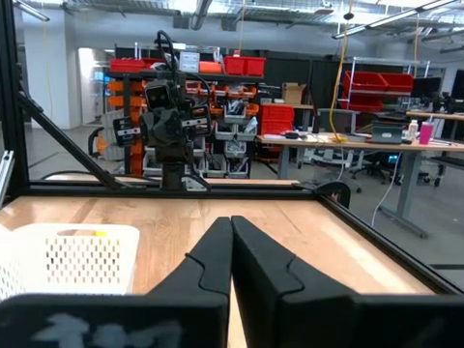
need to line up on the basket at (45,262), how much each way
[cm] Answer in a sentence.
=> Shift 20.8 centimetres left and 19.1 centimetres down.
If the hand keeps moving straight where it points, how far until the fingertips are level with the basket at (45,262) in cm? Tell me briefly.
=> Still 24.0 centimetres.
